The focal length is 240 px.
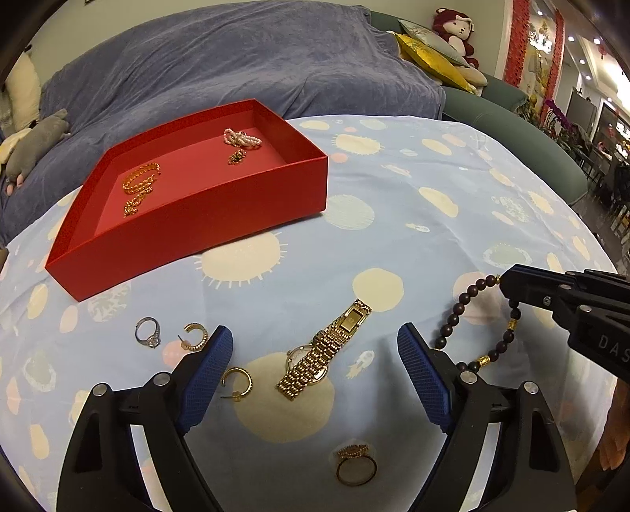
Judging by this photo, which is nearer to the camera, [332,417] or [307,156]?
[332,417]

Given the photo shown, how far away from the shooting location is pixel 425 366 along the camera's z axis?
83 millimetres

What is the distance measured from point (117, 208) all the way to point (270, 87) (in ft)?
2.182

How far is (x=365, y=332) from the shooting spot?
0.448ft

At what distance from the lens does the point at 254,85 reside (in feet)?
2.024

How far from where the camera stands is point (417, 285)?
0.158 meters

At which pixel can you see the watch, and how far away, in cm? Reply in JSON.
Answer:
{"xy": [325, 351], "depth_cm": 12.5}

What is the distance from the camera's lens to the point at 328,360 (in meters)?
0.123

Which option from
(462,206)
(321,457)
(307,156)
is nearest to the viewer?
(321,457)

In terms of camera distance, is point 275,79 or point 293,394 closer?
point 293,394

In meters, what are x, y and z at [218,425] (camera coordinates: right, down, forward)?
(-0.051, 0.082, 0.098)

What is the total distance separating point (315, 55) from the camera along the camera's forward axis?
82.8 centimetres

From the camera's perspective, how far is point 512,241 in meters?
0.194

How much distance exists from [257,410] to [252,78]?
0.926 meters

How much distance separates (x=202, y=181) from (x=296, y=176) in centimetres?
13.4

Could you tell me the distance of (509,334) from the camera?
0.115 meters

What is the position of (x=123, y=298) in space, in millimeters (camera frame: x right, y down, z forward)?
(-145, 25, 140)

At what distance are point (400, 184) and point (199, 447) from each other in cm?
27.1
